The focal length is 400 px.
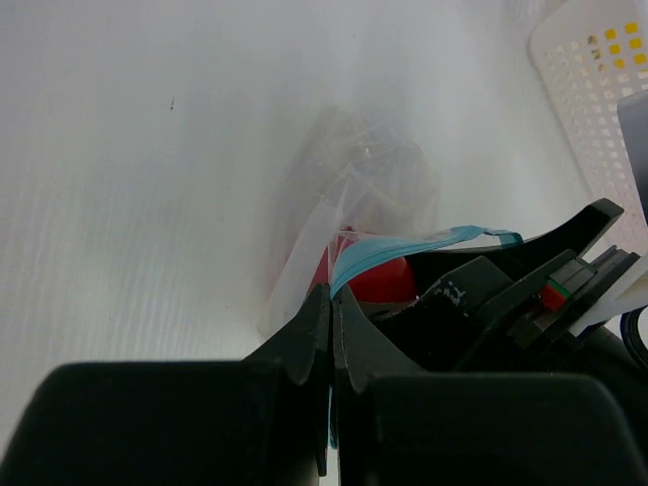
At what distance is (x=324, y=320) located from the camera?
0.343ft

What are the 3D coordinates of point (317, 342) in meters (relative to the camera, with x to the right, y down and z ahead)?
(-0.003, 0.022, 0.089)

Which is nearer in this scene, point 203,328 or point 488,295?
point 488,295

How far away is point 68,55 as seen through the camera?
0.193m

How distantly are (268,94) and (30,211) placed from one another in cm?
14.0

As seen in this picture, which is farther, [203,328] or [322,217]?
[322,217]

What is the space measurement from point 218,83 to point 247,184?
5.9cm

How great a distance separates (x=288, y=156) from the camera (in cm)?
24.6

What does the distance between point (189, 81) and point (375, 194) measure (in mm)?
135

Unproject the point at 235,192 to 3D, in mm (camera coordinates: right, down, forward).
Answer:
(-55, -30, 233)

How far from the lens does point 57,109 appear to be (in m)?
0.192

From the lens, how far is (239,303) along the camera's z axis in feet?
0.781

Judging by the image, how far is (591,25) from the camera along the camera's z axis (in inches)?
10.51

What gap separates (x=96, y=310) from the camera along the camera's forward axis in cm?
20.5

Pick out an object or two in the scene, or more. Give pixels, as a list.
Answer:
- blue zip strip [405, 243]

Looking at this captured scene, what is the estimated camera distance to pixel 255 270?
0.791ft

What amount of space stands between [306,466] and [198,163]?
0.191 m

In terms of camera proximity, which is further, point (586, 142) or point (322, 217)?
point (586, 142)
